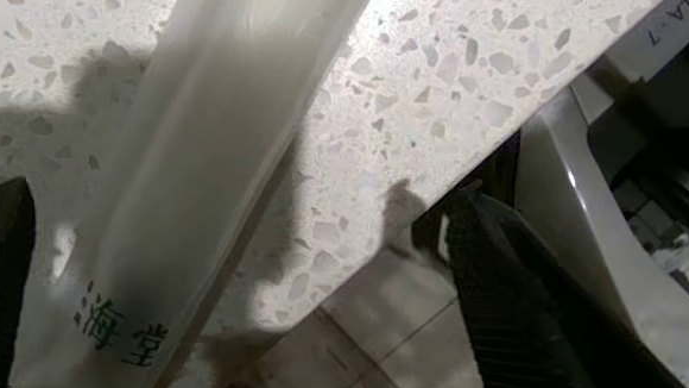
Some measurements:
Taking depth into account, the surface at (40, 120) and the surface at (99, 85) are 0.6 inches apart.
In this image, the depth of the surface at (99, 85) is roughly 6.1 inches.
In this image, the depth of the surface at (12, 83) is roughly 6.0 inches.
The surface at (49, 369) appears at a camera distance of 6.4 inches.
